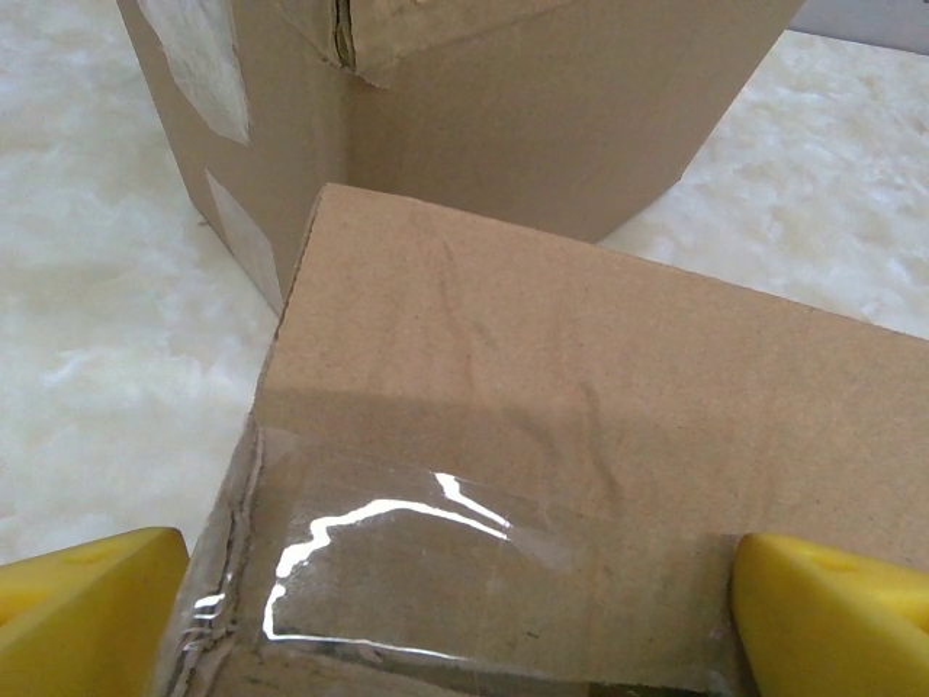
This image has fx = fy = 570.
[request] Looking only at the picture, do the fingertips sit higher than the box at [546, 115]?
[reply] no
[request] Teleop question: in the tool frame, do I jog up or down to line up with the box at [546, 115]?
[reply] up
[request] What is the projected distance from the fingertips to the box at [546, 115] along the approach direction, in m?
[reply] roughly 0.092 metres
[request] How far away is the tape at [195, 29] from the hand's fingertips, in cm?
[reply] roughly 13.4 centimetres
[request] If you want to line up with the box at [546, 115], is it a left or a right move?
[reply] right
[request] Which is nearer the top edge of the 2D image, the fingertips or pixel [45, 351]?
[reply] pixel [45, 351]
